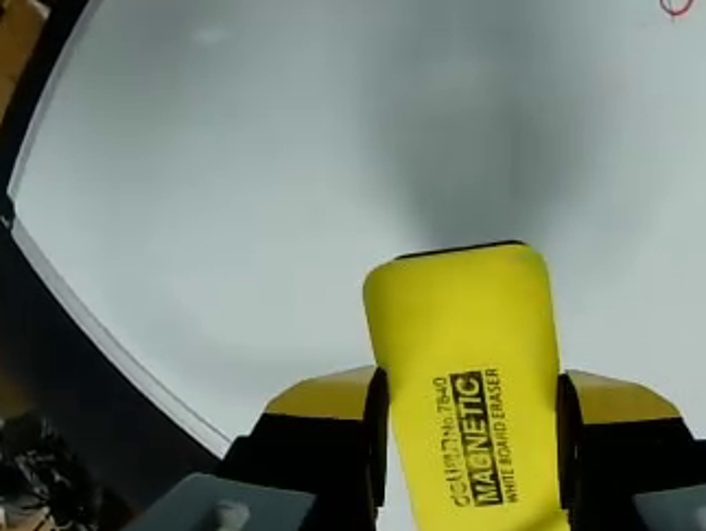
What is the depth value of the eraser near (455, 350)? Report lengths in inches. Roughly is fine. 4 inches
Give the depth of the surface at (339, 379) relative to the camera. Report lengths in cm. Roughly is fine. 11 centimeters
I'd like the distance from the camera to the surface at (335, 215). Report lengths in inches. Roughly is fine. 9 inches
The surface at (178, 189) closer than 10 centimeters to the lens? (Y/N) N
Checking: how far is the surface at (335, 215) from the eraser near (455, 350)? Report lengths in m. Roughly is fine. 0.12 meters
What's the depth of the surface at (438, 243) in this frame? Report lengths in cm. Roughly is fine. 21 centimeters
